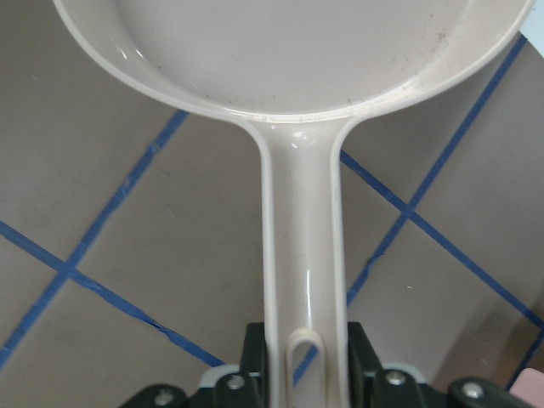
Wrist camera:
(1) In terms of distance to the camera, which is greater: the point at (462, 62) or the point at (481, 255)? Answer in JSON.
Solution: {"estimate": "point at (481, 255)"}
(2) At what distance from the camera does the point at (238, 359) appear in inches? Answer in JSON.
Solution: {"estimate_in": 14.6}
(3) The point at (431, 125): less than 22 inches from camera? Answer in JSON.
Solution: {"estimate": true}
(4) Length of the straight line joining the point at (462, 62) and the point at (431, 125) in inches? Answer in JSON.
Solution: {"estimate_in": 9.4}
(5) What's the range from the camera to the point at (392, 227) in inches? Answer in JSON.
Solution: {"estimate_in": 15.4}
(6) How far is the point at (190, 115) from me, looking through this camera in inches? Answer in JSON.
Solution: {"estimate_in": 13.7}
